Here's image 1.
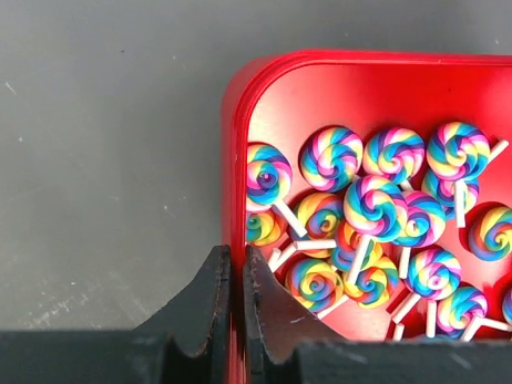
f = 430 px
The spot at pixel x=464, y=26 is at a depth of 22.5cm.
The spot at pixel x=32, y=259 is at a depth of 19.9cm.
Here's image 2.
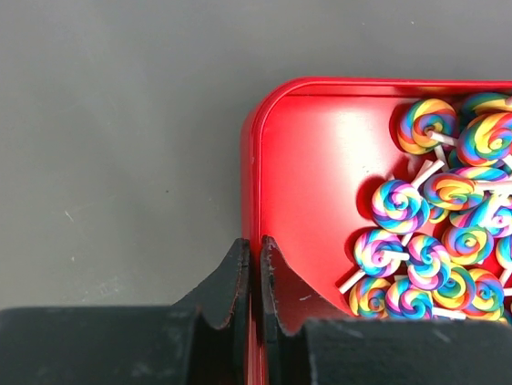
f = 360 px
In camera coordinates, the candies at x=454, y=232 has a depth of 18.6cm.
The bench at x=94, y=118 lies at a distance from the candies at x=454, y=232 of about 19.7cm.
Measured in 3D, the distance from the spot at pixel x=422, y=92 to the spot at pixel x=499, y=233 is 8.8cm.
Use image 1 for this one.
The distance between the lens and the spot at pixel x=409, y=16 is 21.9cm.
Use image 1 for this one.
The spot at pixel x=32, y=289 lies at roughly 20.0cm from the camera.
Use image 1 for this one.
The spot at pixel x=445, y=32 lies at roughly 22.3cm from the camera.
